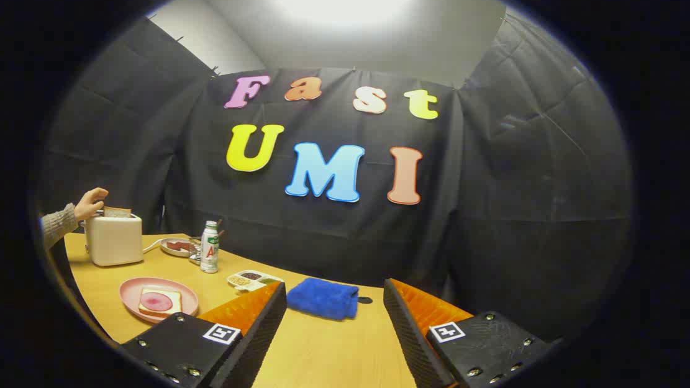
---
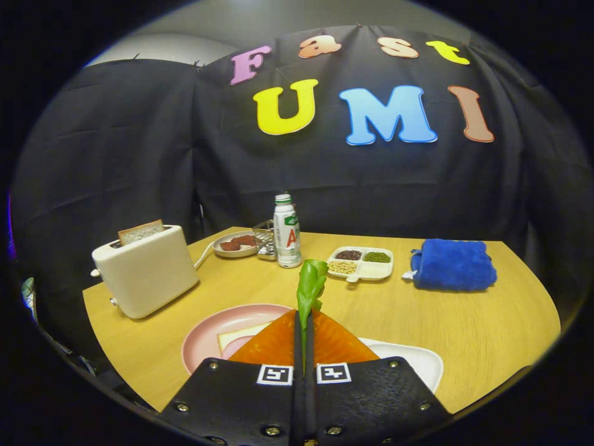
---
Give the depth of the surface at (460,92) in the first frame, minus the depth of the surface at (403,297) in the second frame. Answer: 508 mm.
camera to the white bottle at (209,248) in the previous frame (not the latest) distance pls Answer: About 514 mm.
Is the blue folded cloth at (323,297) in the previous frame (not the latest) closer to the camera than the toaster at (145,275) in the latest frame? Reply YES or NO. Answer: NO.
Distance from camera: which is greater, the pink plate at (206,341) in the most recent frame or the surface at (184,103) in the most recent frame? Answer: The surface at (184,103) in the most recent frame.
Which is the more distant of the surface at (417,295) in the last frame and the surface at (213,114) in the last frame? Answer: The surface at (213,114) in the last frame.
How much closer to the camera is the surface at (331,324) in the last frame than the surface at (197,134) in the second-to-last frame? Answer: 807 mm.
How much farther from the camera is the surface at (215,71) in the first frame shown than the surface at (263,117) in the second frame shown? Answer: 201 mm.
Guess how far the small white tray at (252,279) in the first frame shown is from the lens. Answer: About 538 mm.
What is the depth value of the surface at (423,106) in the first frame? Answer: About 885 mm.
